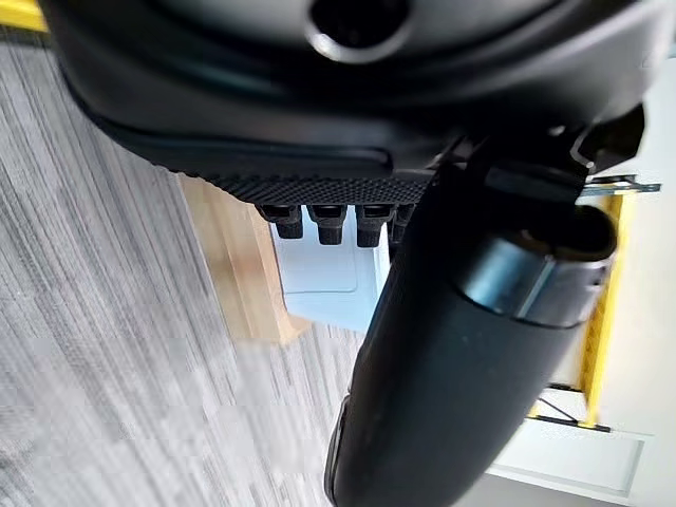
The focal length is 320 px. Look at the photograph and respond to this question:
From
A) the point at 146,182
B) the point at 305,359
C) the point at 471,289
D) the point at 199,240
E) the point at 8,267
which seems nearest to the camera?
the point at 471,289

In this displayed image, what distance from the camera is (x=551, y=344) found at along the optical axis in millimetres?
60

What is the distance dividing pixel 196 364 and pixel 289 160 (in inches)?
35.50

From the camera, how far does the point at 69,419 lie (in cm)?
58.1

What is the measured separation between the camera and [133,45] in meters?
0.05

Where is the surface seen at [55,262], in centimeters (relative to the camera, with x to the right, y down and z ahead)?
(-52.2, -0.6, 55.9)

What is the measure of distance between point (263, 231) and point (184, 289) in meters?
0.25

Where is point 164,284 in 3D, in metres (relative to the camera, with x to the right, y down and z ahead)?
(-0.438, 0.043, 0.742)

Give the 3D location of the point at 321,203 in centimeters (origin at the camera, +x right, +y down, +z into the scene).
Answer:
(-1.2, -2.4, 12.3)

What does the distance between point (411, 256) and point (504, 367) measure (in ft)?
0.09

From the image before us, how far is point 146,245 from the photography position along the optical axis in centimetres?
70.1

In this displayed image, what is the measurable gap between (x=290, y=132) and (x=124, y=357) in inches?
31.33

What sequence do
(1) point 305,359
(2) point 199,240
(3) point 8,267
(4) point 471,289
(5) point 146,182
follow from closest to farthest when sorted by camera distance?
(4) point 471,289 → (3) point 8,267 → (5) point 146,182 → (2) point 199,240 → (1) point 305,359

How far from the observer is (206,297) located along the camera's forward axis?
0.85m

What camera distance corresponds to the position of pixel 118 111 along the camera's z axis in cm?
6.0

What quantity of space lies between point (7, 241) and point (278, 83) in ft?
2.28

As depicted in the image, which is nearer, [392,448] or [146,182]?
[392,448]

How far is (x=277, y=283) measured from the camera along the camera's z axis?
82.0 centimetres

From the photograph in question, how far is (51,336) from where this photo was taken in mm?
556

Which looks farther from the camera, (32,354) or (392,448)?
(32,354)

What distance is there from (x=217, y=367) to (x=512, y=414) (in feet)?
3.12

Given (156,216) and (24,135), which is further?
(156,216)

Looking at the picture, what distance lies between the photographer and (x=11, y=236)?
50.4cm
